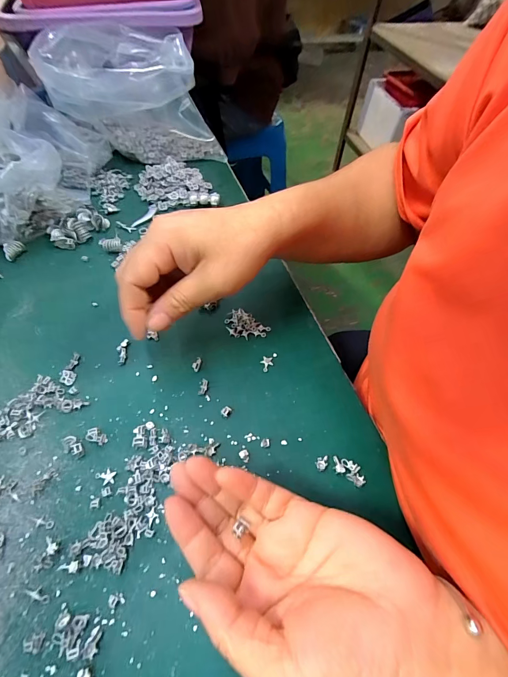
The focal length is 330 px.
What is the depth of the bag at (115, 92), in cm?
39.4
